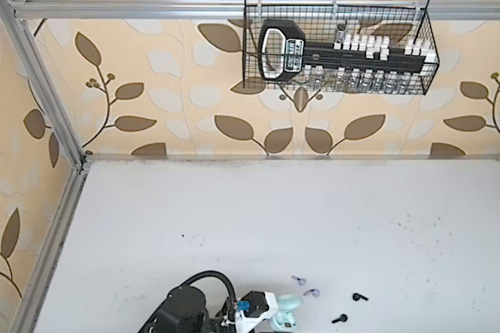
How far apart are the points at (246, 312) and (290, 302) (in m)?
0.14
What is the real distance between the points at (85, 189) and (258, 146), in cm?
45.6
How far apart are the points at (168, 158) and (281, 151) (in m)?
0.30
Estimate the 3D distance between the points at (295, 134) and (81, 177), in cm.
56.8
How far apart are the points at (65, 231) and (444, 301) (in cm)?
86.8
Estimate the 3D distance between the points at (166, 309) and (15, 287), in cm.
54.2
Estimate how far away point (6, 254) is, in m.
0.96
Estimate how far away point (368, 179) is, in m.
1.20
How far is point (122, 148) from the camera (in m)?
1.25
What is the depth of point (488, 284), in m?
0.98
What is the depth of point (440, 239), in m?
1.06
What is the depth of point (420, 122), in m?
1.18
